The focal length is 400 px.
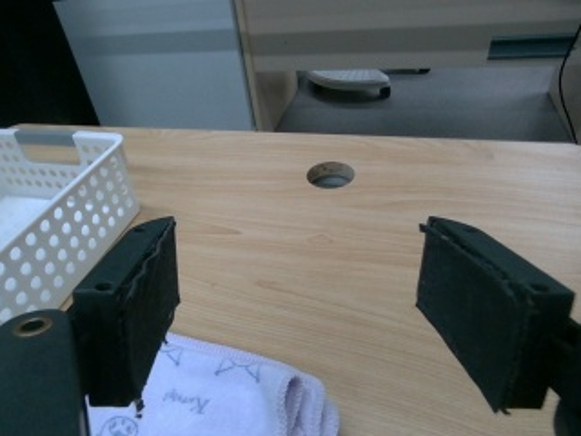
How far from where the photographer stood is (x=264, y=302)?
0.967 ft

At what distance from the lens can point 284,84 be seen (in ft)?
5.869

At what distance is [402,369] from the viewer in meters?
0.246

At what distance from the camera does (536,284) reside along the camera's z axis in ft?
0.223

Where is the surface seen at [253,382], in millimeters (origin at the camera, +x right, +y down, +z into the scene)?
(-21, 93, 222)

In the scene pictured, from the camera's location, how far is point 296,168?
0.431 meters

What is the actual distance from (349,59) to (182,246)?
3.840 feet

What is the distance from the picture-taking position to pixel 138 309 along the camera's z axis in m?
0.070

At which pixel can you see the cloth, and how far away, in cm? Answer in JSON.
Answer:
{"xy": [244, 389], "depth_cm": 22.0}

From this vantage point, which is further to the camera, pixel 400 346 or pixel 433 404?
pixel 400 346

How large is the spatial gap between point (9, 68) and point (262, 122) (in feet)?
2.812

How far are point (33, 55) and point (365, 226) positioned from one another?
130.9 cm

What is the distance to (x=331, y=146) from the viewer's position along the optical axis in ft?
1.510

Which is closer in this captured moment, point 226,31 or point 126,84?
point 226,31

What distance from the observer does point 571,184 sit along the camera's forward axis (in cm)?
36.8

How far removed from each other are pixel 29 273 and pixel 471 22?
1317mm

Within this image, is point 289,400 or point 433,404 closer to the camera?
point 289,400

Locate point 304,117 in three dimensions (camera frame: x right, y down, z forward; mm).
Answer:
(59, -452, 1777)
